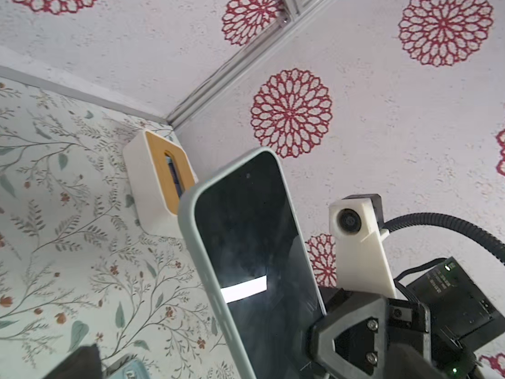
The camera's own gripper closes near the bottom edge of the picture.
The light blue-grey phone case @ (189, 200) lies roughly 62 mm from the fingertips.
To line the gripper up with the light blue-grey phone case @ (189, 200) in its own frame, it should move 22 mm left and 25 mm up.
